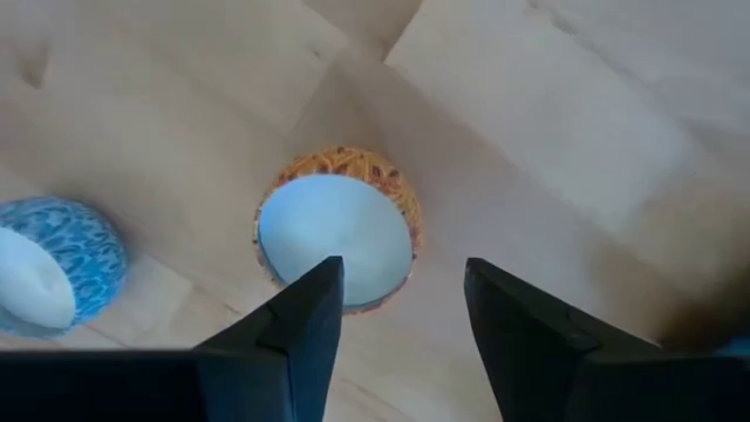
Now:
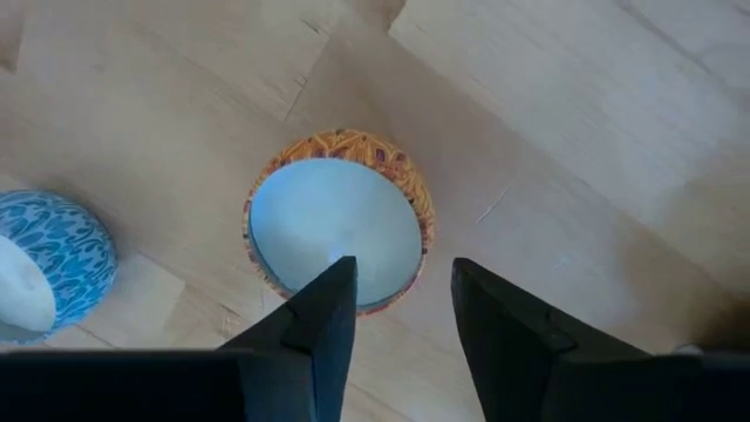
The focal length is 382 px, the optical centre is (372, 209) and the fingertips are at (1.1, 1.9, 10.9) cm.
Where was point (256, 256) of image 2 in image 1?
[263, 259]
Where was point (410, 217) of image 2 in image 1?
[402, 227]
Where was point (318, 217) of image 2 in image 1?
[320, 225]
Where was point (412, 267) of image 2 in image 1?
[404, 271]
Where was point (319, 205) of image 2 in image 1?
[321, 215]
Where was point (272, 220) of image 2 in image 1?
[280, 228]
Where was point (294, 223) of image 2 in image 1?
[300, 230]
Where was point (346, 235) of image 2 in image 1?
[344, 241]
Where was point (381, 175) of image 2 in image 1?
[377, 190]
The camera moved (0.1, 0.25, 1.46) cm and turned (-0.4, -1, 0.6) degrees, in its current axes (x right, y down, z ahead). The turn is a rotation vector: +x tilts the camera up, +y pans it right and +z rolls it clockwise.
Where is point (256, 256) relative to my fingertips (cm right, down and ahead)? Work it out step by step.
Same point in image 1: (263, 259)
Lens distortion: small
Corrected for the turn = (263, 259) rotated by (0.4, 1, -0.6) degrees = (271, 257)
Shift in x = 271 - 256 = 15 px
Pixels from centre = 271 - 372 = -101 px
Depth = (focal length * move right - pixels from centre * move ahead) / shift = (382 * 0.1 - (-101) * 1.46) / 15 = (38.2 - (-147.46)) / 15 = 185.66 / 15 = 12.4 cm
Right of the camera = (x - centre x) * depth / focal length = (256 - 372) * 12.4 / 382 = -3.8 cm
Down from the camera = (y - centre y) * depth / focal length = (256 - 209) * 12.4 / 382 = 1.5 cm
Offset = (right, down, depth) - fingertips = (-3.8, 1.5, 12.4) - (1.1, 1.9, 10.9) = (-4.9, -0.4, 1.5) cm
Between the fingers? maybe
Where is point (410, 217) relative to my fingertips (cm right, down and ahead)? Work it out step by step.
Same point in image 1: (402, 227)
Lens distortion: small
Corrected for the turn = (402, 227) rotated by (0.4, 1, -0.6) degrees = (409, 224)
Shift in y = 224 - 217 = 7 px, too small to triangulate
Depth ≈ 11.3 cm
Right of the camera = (x - centre x) * depth / focal length = (410 - 372) * 11.3 / 382 = 1.1 cm
Down from the camera = (y - centre y) * depth / focal length = (217 - 209) * 11.3 / 382 = 0.2 cm
Offset = (right, down, depth) - fingertips = (1.1, 0.2, 11.3) - (1.1, 1.9, 10.9) = (0.0, -1.7, 0.4) cm
Between the fingers? maybe
